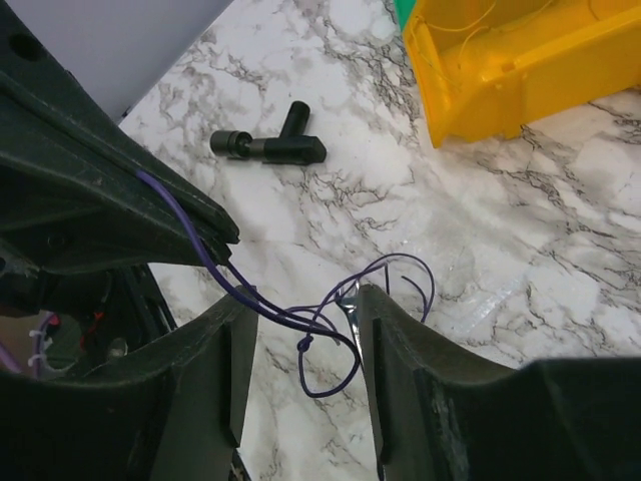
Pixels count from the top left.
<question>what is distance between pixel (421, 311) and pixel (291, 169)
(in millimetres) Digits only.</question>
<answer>186</answer>
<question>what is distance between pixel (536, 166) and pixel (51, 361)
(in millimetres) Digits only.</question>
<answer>525</answer>
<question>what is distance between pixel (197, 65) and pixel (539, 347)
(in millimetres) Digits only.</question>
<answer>505</answer>
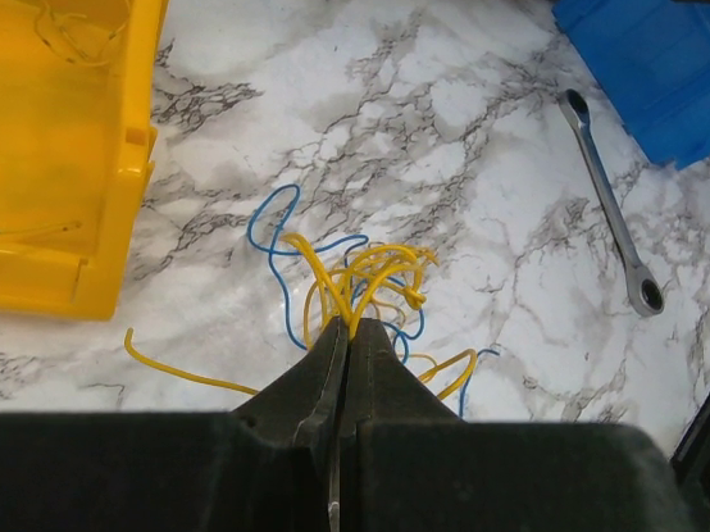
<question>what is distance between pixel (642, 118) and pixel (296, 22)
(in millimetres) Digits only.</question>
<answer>383</answer>
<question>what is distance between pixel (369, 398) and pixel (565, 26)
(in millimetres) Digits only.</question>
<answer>576</answer>
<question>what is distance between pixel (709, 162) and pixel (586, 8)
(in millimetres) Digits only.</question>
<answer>268</answer>
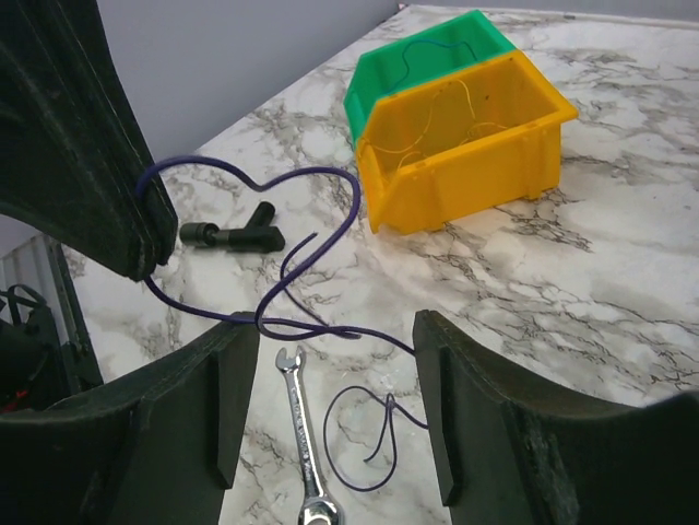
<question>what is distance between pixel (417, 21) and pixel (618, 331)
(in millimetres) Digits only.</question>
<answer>624</answer>
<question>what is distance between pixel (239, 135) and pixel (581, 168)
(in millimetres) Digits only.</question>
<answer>472</answer>
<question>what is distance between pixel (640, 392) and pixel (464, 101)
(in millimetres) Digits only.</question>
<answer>292</answer>
